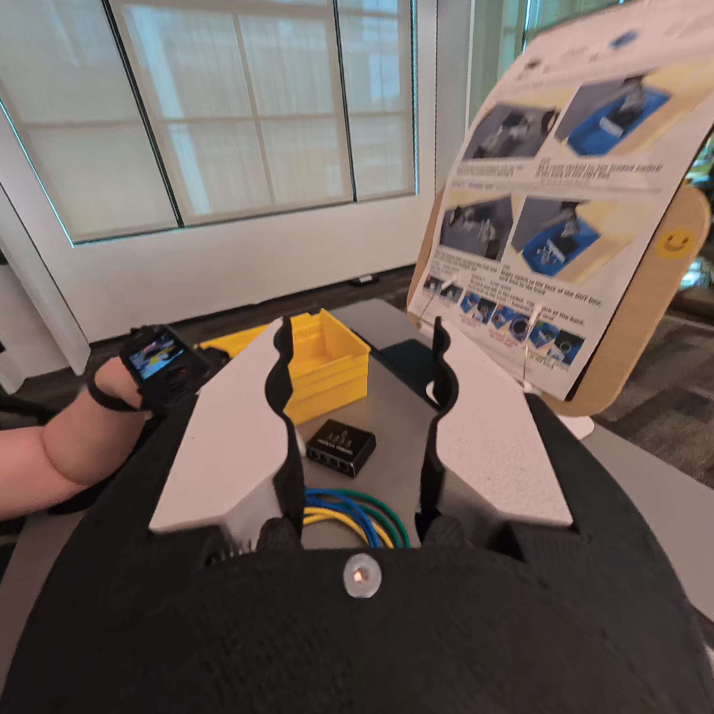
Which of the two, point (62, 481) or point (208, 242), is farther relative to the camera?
point (208, 242)

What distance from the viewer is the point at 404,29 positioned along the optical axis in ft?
9.014

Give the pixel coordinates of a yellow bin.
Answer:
(331, 362)

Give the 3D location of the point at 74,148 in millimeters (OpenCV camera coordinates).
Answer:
(-1851, -1377, 2189)

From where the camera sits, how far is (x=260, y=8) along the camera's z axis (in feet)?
7.519

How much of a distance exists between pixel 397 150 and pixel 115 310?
112.21 inches

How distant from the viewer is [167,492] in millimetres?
69

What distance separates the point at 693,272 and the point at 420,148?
2497 millimetres

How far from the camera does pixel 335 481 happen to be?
46.1 centimetres

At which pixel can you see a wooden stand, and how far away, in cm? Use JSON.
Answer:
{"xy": [646, 303], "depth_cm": 28.4}

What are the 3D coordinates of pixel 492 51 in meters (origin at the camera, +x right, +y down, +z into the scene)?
(1.180, -2.658, 2.745)

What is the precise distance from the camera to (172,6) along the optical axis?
2106 millimetres

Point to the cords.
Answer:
[357, 518]

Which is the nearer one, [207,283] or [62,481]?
[62,481]

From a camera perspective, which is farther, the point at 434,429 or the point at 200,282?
the point at 200,282

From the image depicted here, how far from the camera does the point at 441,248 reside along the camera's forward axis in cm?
49.9

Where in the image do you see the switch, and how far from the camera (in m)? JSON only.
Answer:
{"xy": [342, 447], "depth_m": 0.471}

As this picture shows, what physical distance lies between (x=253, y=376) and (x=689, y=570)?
46.7 centimetres

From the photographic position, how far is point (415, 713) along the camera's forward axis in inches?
1.57

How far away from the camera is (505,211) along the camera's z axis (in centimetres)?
39.8

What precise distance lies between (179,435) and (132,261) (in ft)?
9.959
